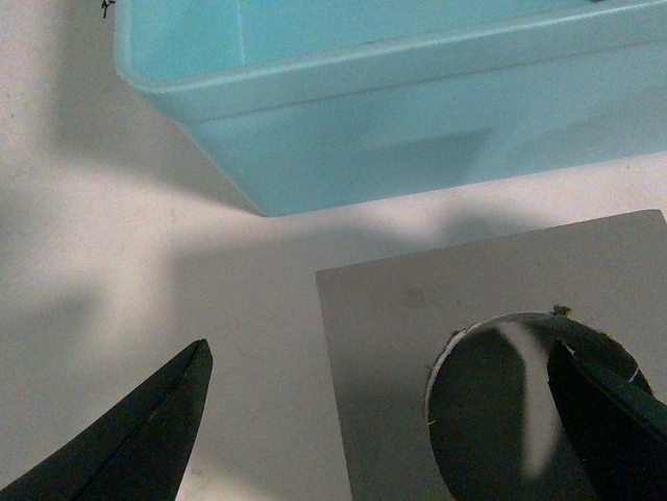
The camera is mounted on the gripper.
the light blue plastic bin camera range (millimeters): 109
